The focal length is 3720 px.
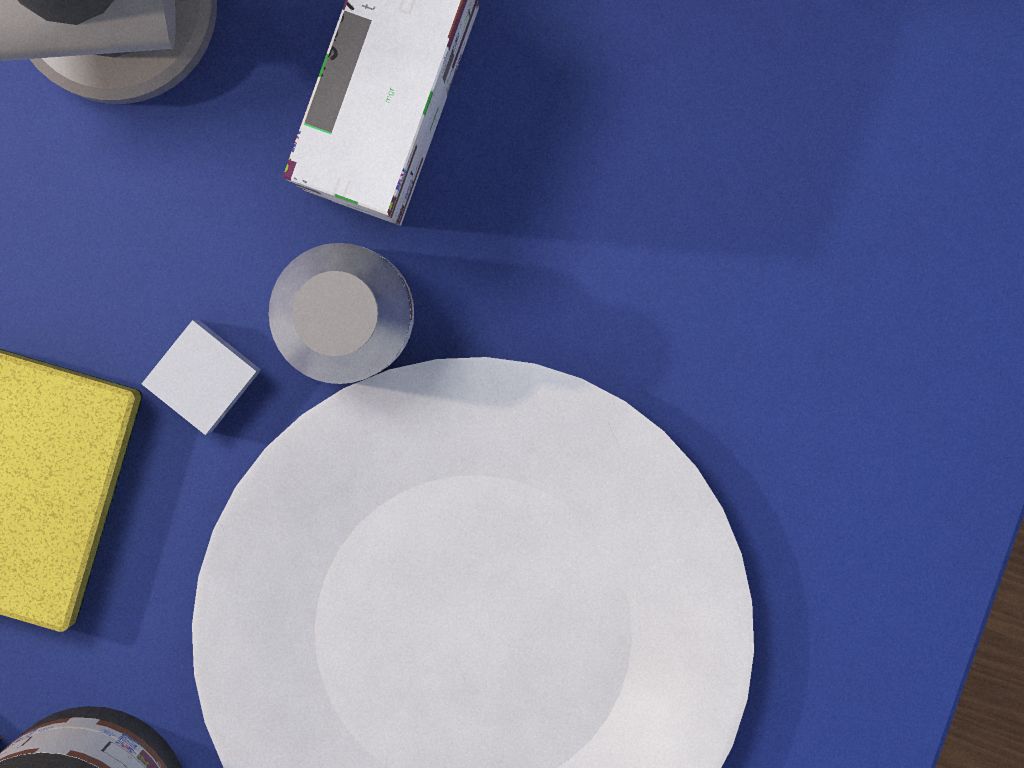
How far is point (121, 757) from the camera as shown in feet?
4.36

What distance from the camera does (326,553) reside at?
142.5 centimetres

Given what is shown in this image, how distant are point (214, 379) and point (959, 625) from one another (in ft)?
0.99

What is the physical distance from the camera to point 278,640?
1422 millimetres

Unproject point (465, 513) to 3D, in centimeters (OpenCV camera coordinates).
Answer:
(-1.8, 5.0, 142.6)

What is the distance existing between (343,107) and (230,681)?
0.852ft

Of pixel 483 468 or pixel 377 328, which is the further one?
pixel 483 468

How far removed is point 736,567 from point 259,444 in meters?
0.19

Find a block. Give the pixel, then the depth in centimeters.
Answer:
(201, 376), 139.8 centimeters

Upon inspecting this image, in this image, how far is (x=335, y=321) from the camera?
4.298 ft

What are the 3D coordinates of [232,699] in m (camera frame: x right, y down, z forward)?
(-0.106, 0.120, 1.412)

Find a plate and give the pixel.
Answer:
[473, 585]

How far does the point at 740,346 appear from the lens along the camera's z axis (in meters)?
1.43

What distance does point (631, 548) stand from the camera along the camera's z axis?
4.671 feet

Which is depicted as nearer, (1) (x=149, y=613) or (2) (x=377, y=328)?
(2) (x=377, y=328)

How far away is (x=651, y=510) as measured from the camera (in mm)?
1417

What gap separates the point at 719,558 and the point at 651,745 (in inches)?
3.03

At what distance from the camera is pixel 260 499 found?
1.41 m
